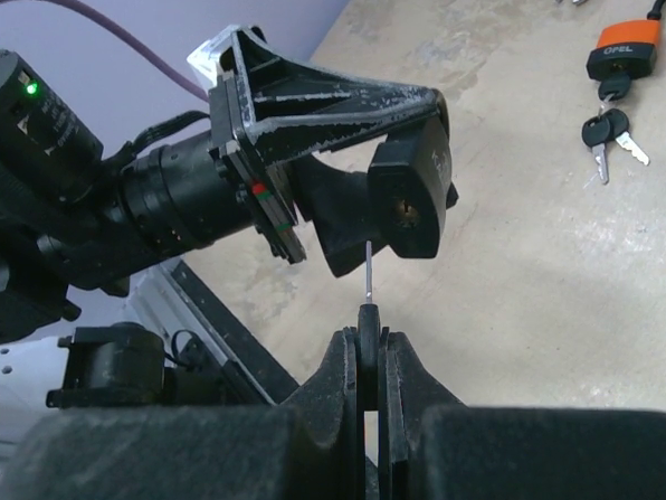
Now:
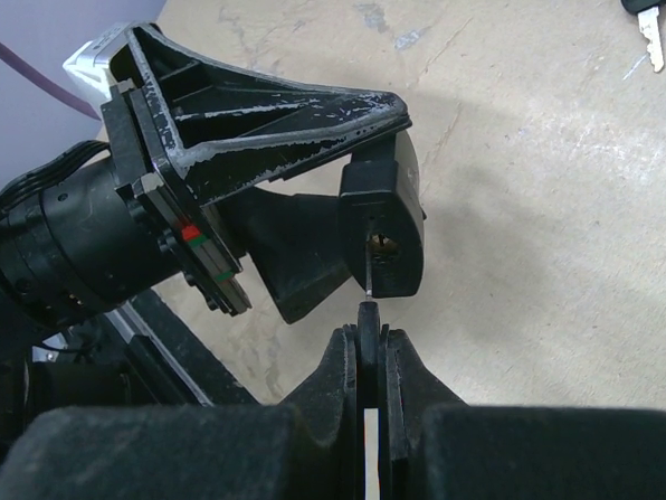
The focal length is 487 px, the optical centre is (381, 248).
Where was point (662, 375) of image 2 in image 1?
[599, 379]
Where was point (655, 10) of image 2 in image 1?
[602, 145]
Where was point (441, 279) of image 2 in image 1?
[458, 317]
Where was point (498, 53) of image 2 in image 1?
[504, 167]
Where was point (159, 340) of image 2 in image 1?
[244, 367]
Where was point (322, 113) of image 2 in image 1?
moved
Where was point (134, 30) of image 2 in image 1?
moved
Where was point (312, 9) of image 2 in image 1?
hidden
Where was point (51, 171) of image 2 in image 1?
moved
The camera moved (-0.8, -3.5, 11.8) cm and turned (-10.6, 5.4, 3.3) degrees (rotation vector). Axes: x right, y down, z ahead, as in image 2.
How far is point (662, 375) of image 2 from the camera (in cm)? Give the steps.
Same point in image 1: (599, 379)
Lens distortion: small
Without the rotation = (599, 379) rotated by (10.6, -5.4, -3.3) degrees = (545, 272)
Disparity in x = 545 − 662 = -117 px
Pixels from centre = 545 − 381 = 164 px
Depth = (focal length × move right − pixels from centre × move ahead) / disparity = (487 × (-0.8) − 164 × 11.8) / (-117) = (-389.6 − 1935.2) / (-117) = -2324.8 / (-117) = 19.9 cm
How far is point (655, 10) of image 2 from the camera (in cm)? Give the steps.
Same point in image 1: (602, 145)
Lens distortion: small
Without the rotation = (602, 145) rotated by (10.6, -5.4, -3.3) degrees = (551, 40)
Disparity in x = 551 − 655 = -104 px
Pixels from centre = 551 − 381 = 170 px
Depth = (focal length × move right − pixels from centre × move ahead) / disparity = (487 × (-0.8) − 170 × 11.8) / (-104) = (-389.6 − 2006) / (-104) = -2395.6 / (-104) = 23.0 cm
